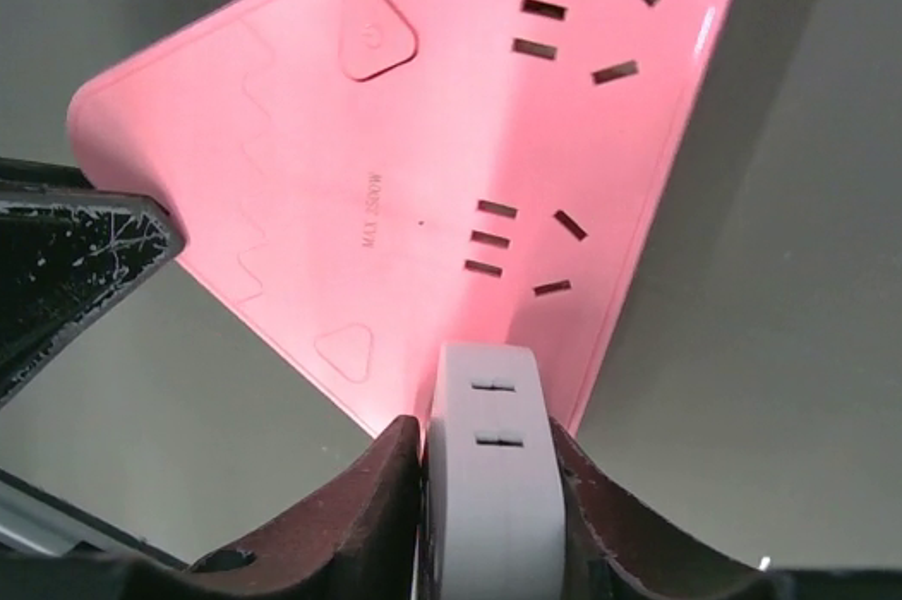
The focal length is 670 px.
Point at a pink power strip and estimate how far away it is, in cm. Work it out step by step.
Pixel: (410, 148)
Edges: (88, 176), (666, 176)
Size in the image = 666 - 88 = 578 px
Actual size ~ 11.8 cm
Depth = focal length * actual size / size in the image = 670 * 11.8 / 578 = 13.7 cm
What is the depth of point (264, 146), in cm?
13.2
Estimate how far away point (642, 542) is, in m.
0.08
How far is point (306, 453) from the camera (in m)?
0.22
